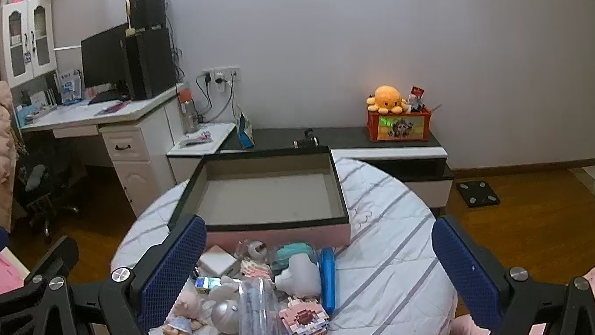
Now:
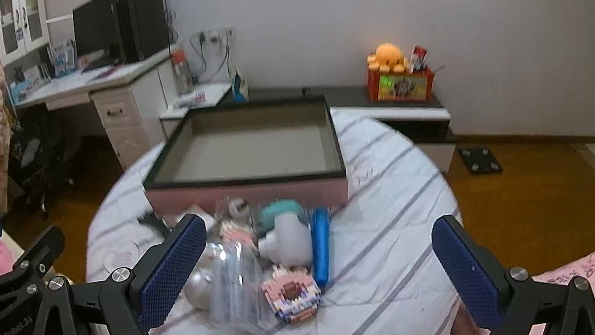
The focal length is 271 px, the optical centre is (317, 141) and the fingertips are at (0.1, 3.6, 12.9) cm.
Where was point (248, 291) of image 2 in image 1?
[269, 318]
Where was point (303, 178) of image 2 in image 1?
[312, 223]
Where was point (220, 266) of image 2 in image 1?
[244, 298]
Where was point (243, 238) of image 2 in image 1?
[263, 275]
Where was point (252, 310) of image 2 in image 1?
[272, 333]
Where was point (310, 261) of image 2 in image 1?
[319, 293]
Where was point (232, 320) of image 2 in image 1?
out of view
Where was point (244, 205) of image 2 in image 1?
[262, 247]
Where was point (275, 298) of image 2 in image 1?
[291, 323]
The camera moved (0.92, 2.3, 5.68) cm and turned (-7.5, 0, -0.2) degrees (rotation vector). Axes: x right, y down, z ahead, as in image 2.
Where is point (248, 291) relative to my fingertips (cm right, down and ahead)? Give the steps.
Same point in image 1: (269, 318)
Lens distortion: noticeable, but triangulation still works here
Corrected for the turn = (269, 318) rotated by (7.5, 0, 0.2) degrees = (272, 271)
Parallax in x = 272 - 248 = 24 px
Pixels from centre = 272 - 317 = -45 px
Depth = (focal length * move right - pixels from centre * move ahead) / parallax = (271 * 0.92 - (-45) * 5.68) / 24 = (249.32 - (-255.6)) / 24 = 504.92 / 24 = 21.0 cm
Right of the camera: about -6.1 cm
Down from the camera: about 13.4 cm
Offset = (right, down, depth) - fingertips = (-6.1, 13.4, 21.0) - (0.1, 3.6, 12.9) = (-6.2, 9.8, 8.1) cm
Would closing now pinch that exact spot? no
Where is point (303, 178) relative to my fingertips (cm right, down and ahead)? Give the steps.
Same point in image 1: (312, 223)
Lens distortion: small
Corrected for the turn = (312, 223) rotated by (7.5, 0, 0.2) degrees = (312, 186)
Parallax in x = 312 - 303 = 9 px, too small to triangulate
Depth by eye: about 32.3 cm
Right of the camera = (x - centre x) * depth / focal length = (303 - 317) * 32.3 / 271 = -1.7 cm
Down from the camera = (y - centre y) * depth / focal length = (178 - 141) * 32.3 / 271 = 4.4 cm
Offset = (right, down, depth) - fingertips = (-1.7, 4.4, 32.3) - (0.1, 3.6, 12.9) = (-1.8, 0.8, 19.4) cm
Would closing now pinch that exact spot? no
